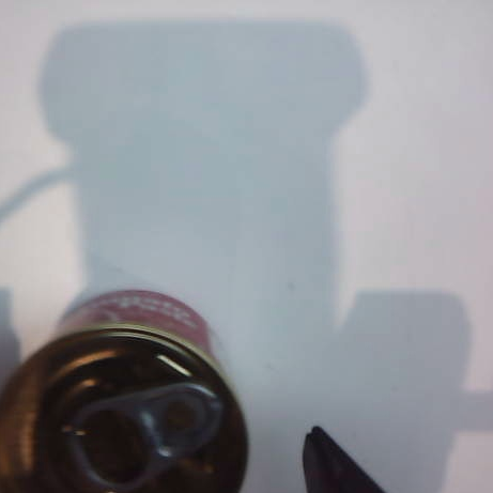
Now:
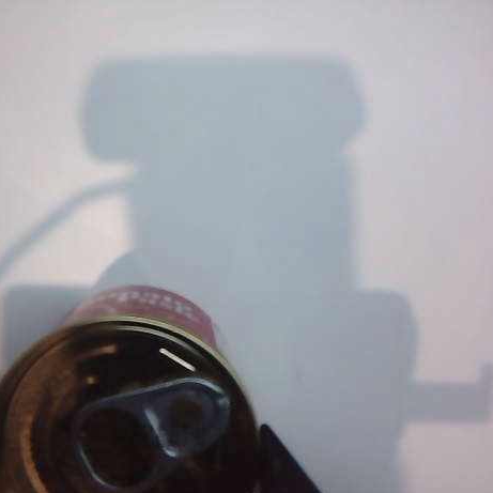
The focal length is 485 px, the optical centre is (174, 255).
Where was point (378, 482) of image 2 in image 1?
[370, 408]
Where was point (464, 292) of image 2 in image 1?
[468, 181]
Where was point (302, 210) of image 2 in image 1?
[275, 87]
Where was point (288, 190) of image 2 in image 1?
[257, 63]
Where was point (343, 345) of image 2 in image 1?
[328, 252]
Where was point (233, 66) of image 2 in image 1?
out of view
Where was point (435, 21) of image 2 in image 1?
out of view
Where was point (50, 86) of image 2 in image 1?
out of view
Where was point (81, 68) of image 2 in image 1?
out of view
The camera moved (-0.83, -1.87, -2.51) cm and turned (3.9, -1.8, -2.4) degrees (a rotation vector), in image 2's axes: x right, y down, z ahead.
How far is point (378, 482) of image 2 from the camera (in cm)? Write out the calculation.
In image 1: (370, 408)
Lens distortion: small
Corrected for the turn = (370, 408) rotated by (-3.9, 1.8, 2.4) degrees = (386, 456)
Parallax in y = 456 - 482 = -26 px
Pixels from centre = 456 - 255 = 201 px
Depth = (focal length * move down - pixels from centre * move ahead) / parallax = (485 * (-1.87) - 201 * (-2.51)) / (-26) = (-906.95 - (-504.51)) / (-26) = -402.44 / (-26) = 15.5 cm
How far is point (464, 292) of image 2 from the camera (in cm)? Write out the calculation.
In image 1: (468, 181)
Lens distortion: small
Corrected for the turn = (468, 181) rotated by (-3.9, 1.8, 2.4) degrees = (489, 226)
Parallax in y = 226 - 292 = -66 px
Pixels from centre = 226 - 255 = -29 px
Depth = (focal length * move down - pixels from centre * move ahead) / parallax = (485 * (-1.87) - (-29) * (-2.51)) / (-66) = (-906.95 - 72.79) / (-66) = -979.74 / (-66) = 14.8 cm
